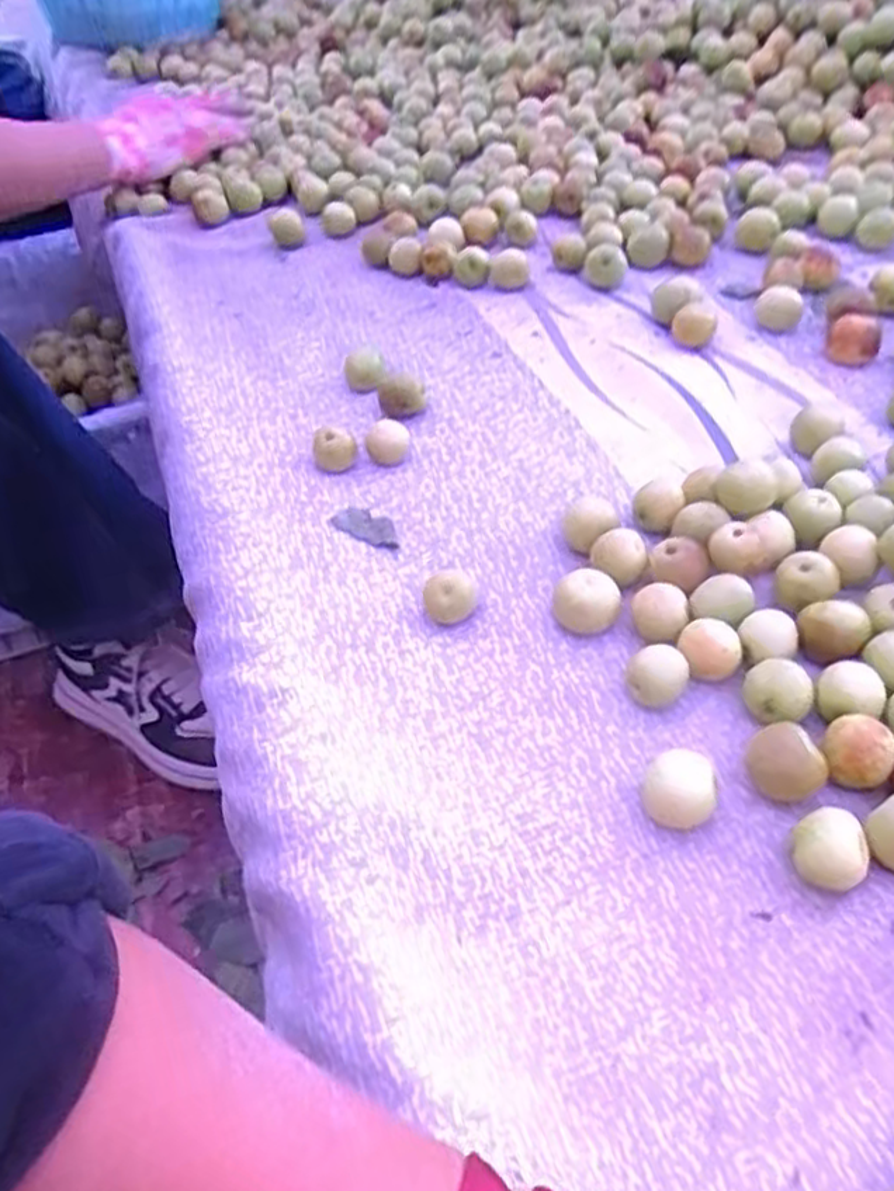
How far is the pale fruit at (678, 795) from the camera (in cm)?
38.8
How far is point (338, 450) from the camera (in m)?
0.561
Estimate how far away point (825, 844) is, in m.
0.345
